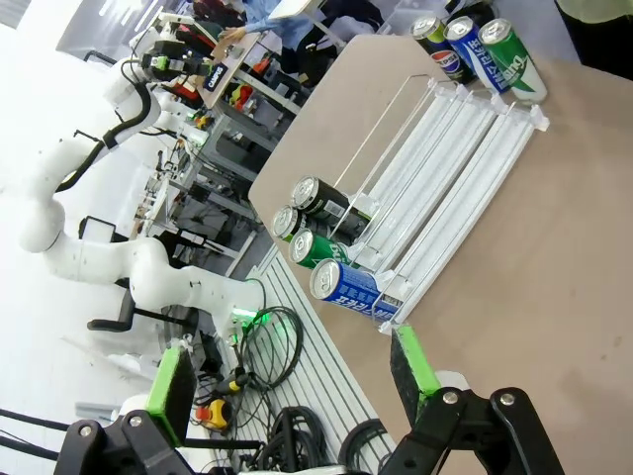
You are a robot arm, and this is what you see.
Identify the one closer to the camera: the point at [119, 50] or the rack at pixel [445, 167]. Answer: The rack at pixel [445, 167]
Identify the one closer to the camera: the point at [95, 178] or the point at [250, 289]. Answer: The point at [250, 289]
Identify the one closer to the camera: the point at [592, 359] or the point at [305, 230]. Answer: The point at [592, 359]
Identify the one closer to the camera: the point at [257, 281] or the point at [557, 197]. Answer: The point at [557, 197]
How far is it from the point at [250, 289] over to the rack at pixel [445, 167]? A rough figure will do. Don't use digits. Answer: Twenty-eight inches
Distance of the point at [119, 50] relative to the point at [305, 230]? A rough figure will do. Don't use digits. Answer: Two hundred twenty-six inches
